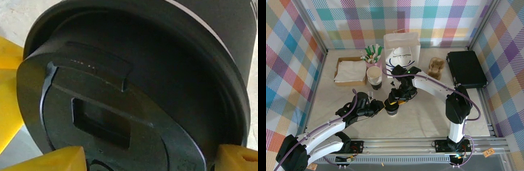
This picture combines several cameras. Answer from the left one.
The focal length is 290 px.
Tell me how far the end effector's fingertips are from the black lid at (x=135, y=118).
22 mm
